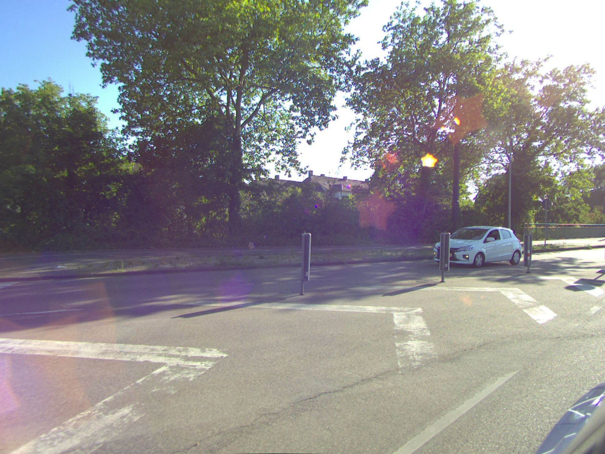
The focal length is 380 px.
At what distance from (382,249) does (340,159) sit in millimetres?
9090

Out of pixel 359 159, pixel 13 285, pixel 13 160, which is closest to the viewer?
pixel 13 285

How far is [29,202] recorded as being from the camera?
14927 mm

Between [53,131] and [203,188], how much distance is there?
24.5 feet

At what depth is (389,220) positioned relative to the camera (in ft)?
78.5

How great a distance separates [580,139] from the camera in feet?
87.7

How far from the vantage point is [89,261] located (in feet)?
39.4

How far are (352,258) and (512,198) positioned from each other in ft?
75.7

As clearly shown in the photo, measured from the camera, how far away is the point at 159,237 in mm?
17217

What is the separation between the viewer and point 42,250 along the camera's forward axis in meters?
15.0

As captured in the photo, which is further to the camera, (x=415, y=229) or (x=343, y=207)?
(x=415, y=229)

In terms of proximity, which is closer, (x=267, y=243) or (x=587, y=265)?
(x=587, y=265)

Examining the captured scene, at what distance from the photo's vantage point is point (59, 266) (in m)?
10.9

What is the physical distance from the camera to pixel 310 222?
843 inches

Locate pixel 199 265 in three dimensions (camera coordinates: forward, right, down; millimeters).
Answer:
(12030, -3357, 1183)

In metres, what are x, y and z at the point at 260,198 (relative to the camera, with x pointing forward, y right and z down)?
(19.95, -2.26, -1.47)

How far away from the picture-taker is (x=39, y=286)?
838cm

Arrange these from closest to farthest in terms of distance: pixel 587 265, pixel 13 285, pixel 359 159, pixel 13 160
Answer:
pixel 13 285 → pixel 587 265 → pixel 13 160 → pixel 359 159

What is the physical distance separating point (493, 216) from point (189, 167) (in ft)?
86.3

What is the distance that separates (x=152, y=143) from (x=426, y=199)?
17.4 m

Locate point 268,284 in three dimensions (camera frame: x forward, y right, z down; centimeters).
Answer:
(922, -85, 135)

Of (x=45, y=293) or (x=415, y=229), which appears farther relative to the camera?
(x=415, y=229)

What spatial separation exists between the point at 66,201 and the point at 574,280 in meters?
18.7
